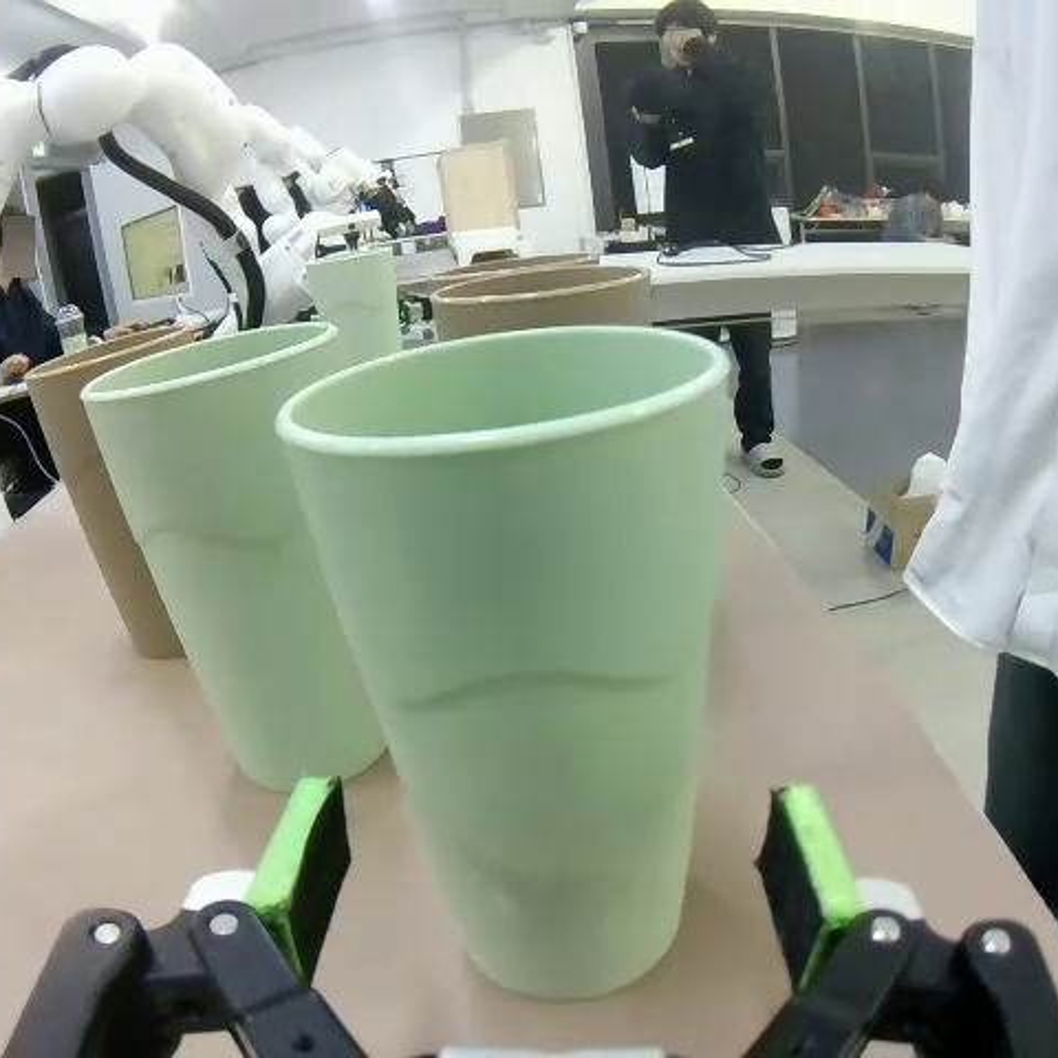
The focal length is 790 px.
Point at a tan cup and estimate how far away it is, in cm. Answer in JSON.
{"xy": [594, 296], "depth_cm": 26.7}
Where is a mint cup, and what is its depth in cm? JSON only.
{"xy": [510, 494], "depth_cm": 11.8}
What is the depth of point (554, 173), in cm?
544.8
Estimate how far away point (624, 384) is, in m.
0.180
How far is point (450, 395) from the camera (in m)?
0.191
